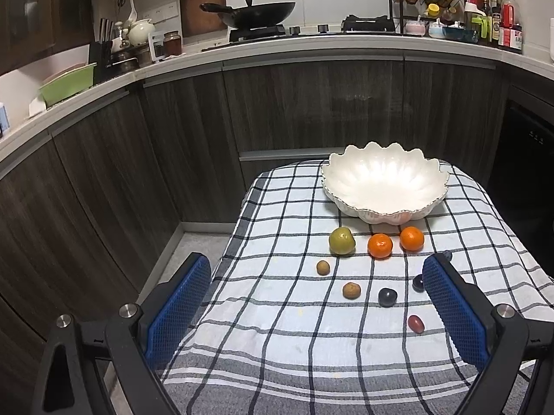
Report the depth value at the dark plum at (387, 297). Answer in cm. about 35.9 cm
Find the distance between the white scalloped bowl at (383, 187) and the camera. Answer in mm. about 628 mm
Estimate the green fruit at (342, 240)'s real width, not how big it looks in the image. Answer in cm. about 4.6 cm
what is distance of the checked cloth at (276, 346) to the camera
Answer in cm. about 31.5 cm
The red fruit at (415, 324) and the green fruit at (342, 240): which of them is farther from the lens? the green fruit
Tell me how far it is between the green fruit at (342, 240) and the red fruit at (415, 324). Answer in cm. about 18.9 cm
